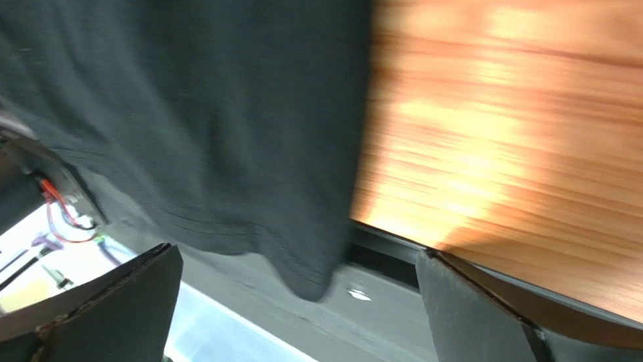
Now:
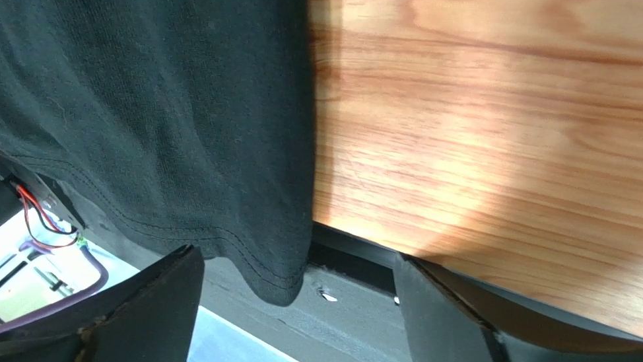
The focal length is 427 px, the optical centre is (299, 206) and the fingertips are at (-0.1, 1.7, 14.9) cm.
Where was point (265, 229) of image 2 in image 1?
[305, 225]
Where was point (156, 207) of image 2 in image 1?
[197, 201]
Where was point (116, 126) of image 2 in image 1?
[169, 121]
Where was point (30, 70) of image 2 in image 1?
[88, 65]
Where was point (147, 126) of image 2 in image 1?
[199, 122]
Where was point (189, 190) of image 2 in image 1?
[231, 186]
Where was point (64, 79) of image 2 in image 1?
[124, 75]
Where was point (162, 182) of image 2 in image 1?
[206, 177]
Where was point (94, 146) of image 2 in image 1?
[143, 140]
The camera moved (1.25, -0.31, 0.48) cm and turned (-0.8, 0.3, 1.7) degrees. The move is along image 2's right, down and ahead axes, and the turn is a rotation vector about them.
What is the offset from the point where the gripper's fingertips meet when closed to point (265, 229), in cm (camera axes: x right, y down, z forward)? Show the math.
In image 1: (305, 225)
Lens distortion: small
Corrected for the turn = (305, 225) rotated by (0.8, -0.3, -1.7) degrees = (303, 219)
Disparity in x = 303 - 265 = 38 px
Pixels from centre = 303 - 299 = 4 px
Depth = (focal length × move right - pixels from centre × move ahead) / disparity = (427 × 1.25 - 4 × 0.48) / 38 = (533.75 - 1.92) / 38 = 531.83 / 38 = 14.0 cm
Right of the camera = (x - centre x) × depth / focal length = (265 - 299) × 14.0 / 427 = -1.1 cm
Down from the camera = (y - centre y) × depth / focal length = (229 - 206) × 14.0 / 427 = 0.8 cm
Offset = (right, down, depth) - fingertips = (-1.1, 0.8, 14.0) - (-0.1, 1.7, 14.9) = (-1.0, -0.9, -0.9) cm
If I closed now, would that point be between the fingertips? maybe
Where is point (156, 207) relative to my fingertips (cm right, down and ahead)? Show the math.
In image 1: (197, 201)
Lens distortion: small
Corrected for the turn = (197, 201) rotated by (0.8, -0.3, -1.7) degrees = (194, 198)
Disparity in x = 194 - 156 = 38 px
Pixels from centre = 194 - 299 = -105 px
Depth = (focal length × move right - pixels from centre × move ahead) / disparity = (427 × 1.25 - (-105) × 0.48) / 38 = (533.75 - (-50.4)) / 38 = 584.15 / 38 = 15.4 cm
Right of the camera = (x - centre x) × depth / focal length = (156 - 299) × 15.4 / 427 = -5.2 cm
Down from the camera = (y - centre y) × depth / focal length = (207 - 206) × 15.4 / 427 = 0.0 cm
Offset = (right, down, depth) - fingertips = (-5.2, 0.0, 15.4) - (-0.1, 1.7, 14.9) = (-5.1, -1.7, 0.5) cm
If I closed now, would that point be between the fingertips? no
